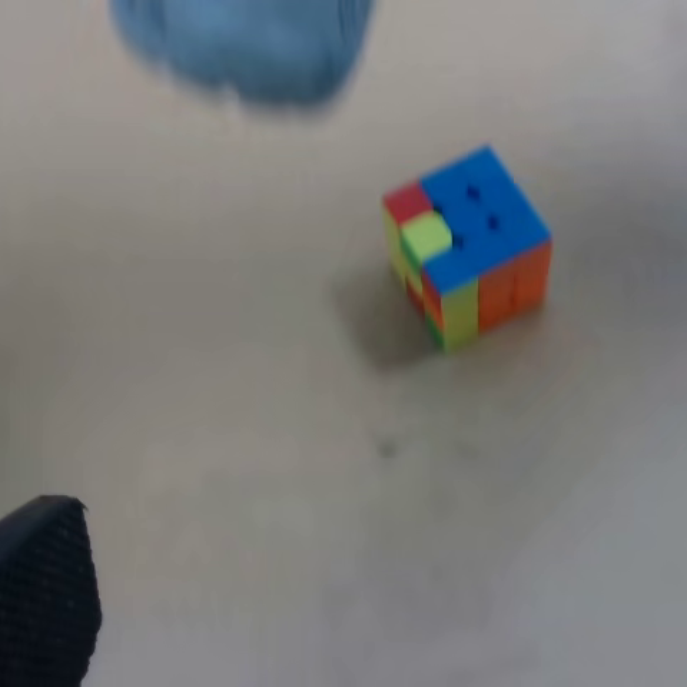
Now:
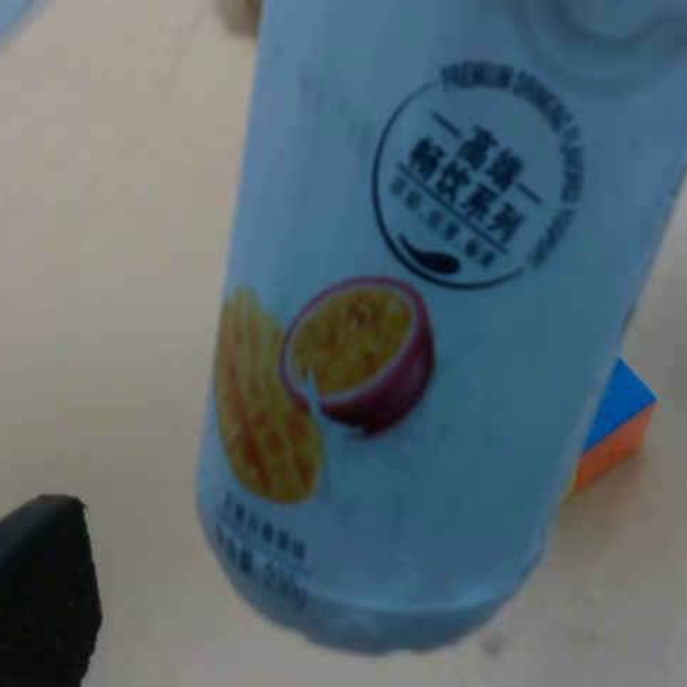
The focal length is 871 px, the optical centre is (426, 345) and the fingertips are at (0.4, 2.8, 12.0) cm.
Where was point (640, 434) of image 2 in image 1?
[541, 284]
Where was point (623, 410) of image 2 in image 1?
[518, 239]
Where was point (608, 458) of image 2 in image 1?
[510, 301]
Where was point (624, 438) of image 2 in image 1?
[523, 280]
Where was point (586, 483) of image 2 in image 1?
[489, 324]
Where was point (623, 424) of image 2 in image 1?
[521, 258]
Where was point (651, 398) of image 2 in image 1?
[545, 234]
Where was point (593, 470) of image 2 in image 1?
[495, 309]
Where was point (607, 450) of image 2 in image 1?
[507, 288]
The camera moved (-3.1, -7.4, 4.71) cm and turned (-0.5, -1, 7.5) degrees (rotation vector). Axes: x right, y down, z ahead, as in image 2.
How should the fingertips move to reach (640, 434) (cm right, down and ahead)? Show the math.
Match in image 1: (541, 284)
Lens distortion: small
Without the rotation = (541, 284) rotated by (0.5, 1, -7.5) degrees = (547, 261)
Shift in y = 261 − 434 = -173 px
Pixels from centre = 261 − 345 = -84 px
Depth = (focal length × move down − pixels from centre × move ahead) / shift = (871 × (-7.4) − (-84) × 4.71) / (-173) = (-6445.4 − (-395.64)) / (-173) = -6049.76 / (-173) = 35.0 cm
Right of the camera = (x − centre x) × depth / focal length = (640 − 426) × 35.0 / 871 = 8.6 cm
Down from the camera = (y − centre y) × depth / focal length = (434 − 345) × 35.0 / 871 = 3.6 cm
From the fingertips = (right, down, depth) − fingertips = (8.6, 3.6, 35.0) − (0.4, 2.8, 12.0) = (8.2, 0.8, 23.0) cm
Between the fingers? no
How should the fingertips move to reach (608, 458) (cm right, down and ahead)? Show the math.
Match in image 1: (510, 301)
Lens distortion: small
Without the rotation = (510, 301) rotated by (0.5, 1, -7.5) degrees = (518, 282)
Shift in y = 282 − 458 = -176 px
Pixels from centre = 282 − 345 = -63 px
Depth = (focal length × move down − pixels from centre × move ahead) / shift = (871 × (-7.4) − (-63) × 4.71) / (-176) = (-6445.4 − (-296.73)) / (-176) = -6148.67 / (-176) = 34.9 cm
Right of the camera = (x − centre x) × depth / focal length = (608 − 426) × 34.9 / 871 = 7.3 cm
Down from the camera = (y − centre y) × depth / focal length = (458 − 345) × 34.9 / 871 = 4.5 cm
From the fingertips = (right, down, depth) − fingertips = (7.3, 4.5, 34.9) − (0.4, 2.8, 12.0) = (6.9, 1.7, 22.9) cm
Between the fingers? no
